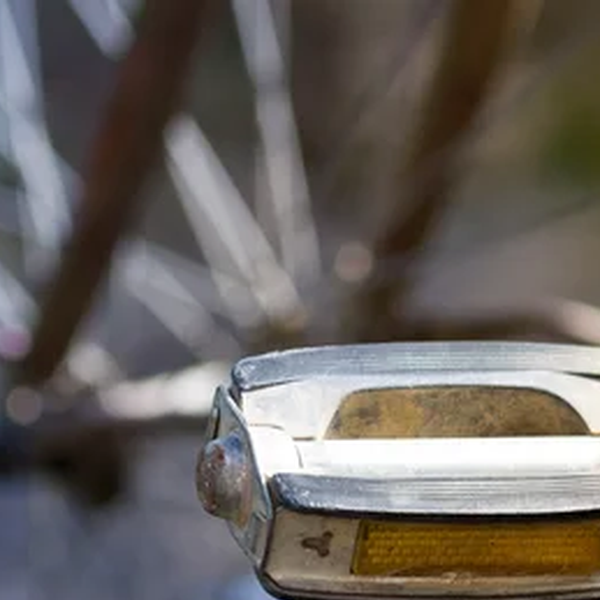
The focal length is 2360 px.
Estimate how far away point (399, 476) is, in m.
0.45
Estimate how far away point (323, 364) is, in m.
0.47
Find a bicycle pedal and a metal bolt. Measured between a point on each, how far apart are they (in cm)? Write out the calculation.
Bicycle pedal: at (452, 478), depth ≈ 44.5 cm
Metal bolt: at (223, 478), depth ≈ 45.1 cm
Difference across the image ≈ 4.3 cm
Depth difference = 45.1 − 44.5 = 0.6 cm
Distance = √(difference across the image² + depth difference²) = √(4.3² + 0.6²) = 4.3 cm
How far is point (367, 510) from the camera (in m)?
0.44
